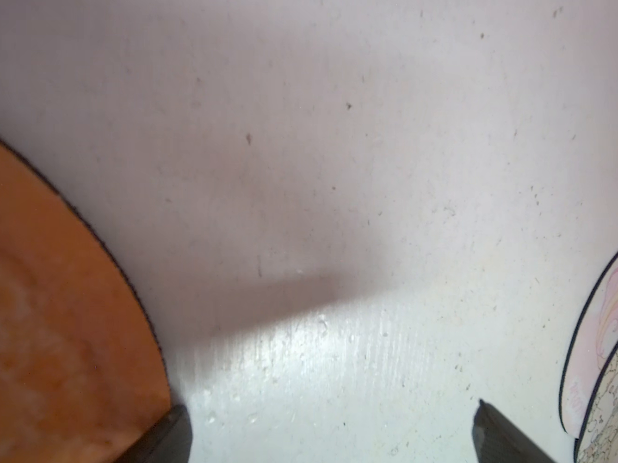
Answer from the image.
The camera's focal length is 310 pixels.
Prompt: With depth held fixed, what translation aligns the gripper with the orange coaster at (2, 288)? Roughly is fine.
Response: left 7 centimeters, up 5 centimeters

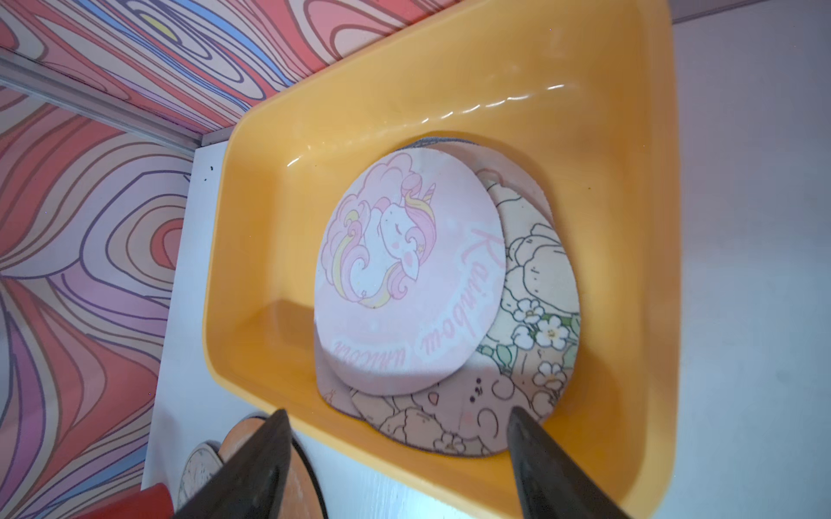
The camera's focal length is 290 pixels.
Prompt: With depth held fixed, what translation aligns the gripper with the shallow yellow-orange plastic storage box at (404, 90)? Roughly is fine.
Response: left 0 centimeters, up 10 centimeters

